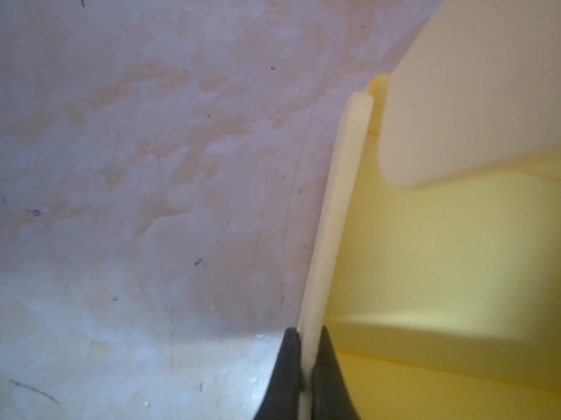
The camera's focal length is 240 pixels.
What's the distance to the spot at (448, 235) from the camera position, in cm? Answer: approx. 10.7 centimetres
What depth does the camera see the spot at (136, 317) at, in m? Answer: approx. 0.121 metres
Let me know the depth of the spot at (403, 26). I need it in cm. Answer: approx. 11.1 centimetres
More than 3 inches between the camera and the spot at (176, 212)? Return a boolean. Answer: true
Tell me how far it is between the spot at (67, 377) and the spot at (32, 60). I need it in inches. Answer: approx. 5.4 inches
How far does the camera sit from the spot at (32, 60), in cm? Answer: approx. 12.1 centimetres
